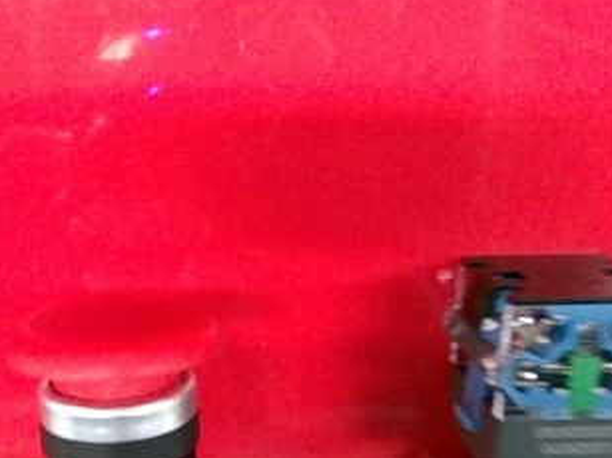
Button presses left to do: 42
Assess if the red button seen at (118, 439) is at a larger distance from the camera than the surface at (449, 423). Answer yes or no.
No.

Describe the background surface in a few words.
Plain, slightly shiny red surface

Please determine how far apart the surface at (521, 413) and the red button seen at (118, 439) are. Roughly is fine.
8 centimeters.

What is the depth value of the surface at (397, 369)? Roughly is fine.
18 centimeters.

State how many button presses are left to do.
There are 42 button presses left to do.

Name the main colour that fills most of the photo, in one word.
Red

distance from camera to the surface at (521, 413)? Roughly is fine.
16 centimeters.

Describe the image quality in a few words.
Blurry and grainy

